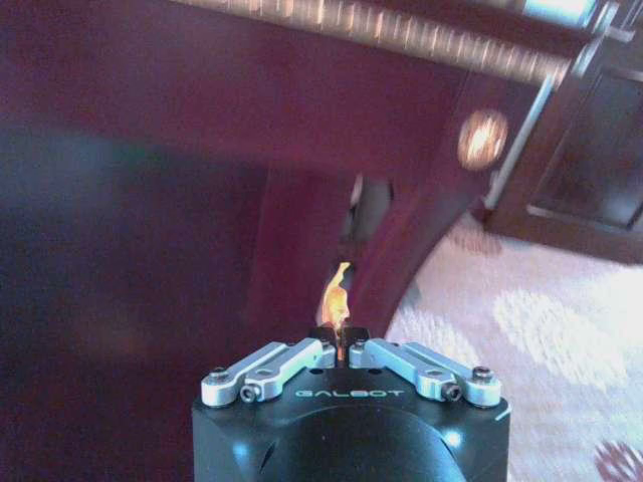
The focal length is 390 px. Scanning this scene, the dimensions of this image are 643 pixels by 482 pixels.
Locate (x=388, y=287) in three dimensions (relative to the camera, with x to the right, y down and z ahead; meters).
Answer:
(0.090, 0.056, 0.499)

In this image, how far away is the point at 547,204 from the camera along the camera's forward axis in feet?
6.121

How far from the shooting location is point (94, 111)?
0.970 feet

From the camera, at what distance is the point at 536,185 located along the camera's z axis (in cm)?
182.1

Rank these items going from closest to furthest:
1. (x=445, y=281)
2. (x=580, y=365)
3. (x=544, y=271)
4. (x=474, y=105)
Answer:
(x=474, y=105) < (x=580, y=365) < (x=445, y=281) < (x=544, y=271)

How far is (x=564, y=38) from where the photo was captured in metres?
0.298

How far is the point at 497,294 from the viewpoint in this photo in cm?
149.5

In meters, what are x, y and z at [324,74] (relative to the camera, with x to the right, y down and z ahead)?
(0.005, -0.128, 0.298)

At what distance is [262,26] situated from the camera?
27.4 cm

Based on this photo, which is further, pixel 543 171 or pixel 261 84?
pixel 543 171

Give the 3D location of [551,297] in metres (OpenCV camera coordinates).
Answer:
(0.938, 0.219, 1.563)

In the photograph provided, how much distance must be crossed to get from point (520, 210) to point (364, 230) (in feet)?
3.491

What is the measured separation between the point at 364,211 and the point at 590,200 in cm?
132.0

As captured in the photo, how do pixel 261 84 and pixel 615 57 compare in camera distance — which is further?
pixel 615 57

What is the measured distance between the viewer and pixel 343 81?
0.992 feet

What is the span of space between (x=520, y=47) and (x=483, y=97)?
0.140 ft

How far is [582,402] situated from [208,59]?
131.6 centimetres

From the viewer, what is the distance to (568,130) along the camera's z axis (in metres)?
1.679

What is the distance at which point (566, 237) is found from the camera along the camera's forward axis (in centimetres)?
193.1

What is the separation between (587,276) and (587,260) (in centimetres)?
19.7

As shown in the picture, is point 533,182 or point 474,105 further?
point 533,182

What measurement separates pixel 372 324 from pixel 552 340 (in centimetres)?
109.2

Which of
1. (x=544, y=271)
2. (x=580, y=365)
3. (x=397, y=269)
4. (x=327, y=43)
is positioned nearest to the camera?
(x=327, y=43)
